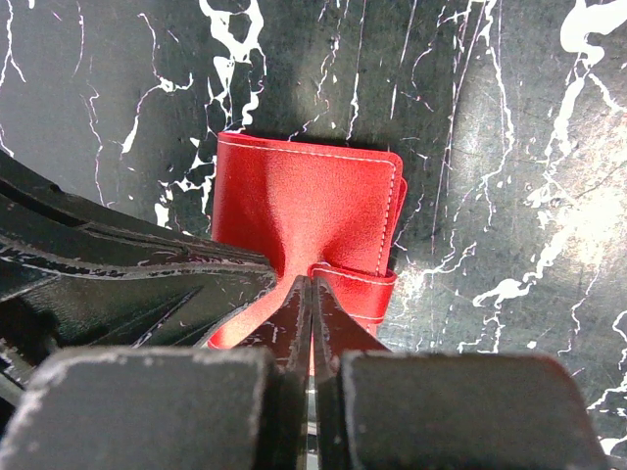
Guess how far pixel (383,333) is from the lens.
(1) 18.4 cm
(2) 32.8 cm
(1)
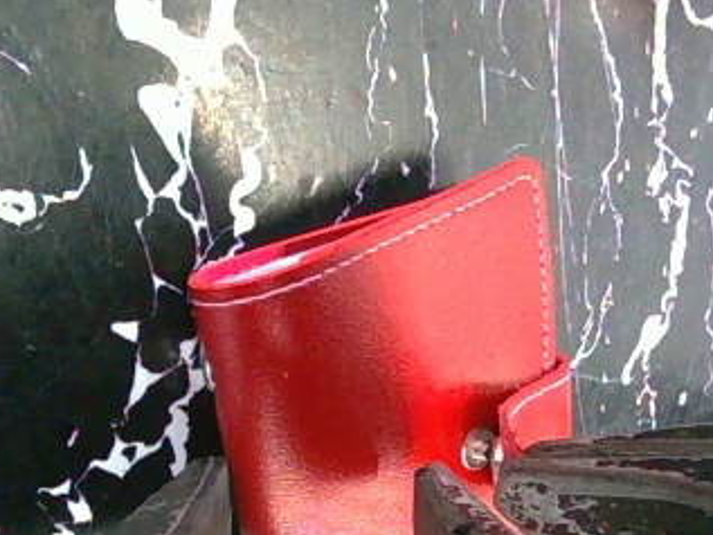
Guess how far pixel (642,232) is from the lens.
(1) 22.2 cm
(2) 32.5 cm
(1)
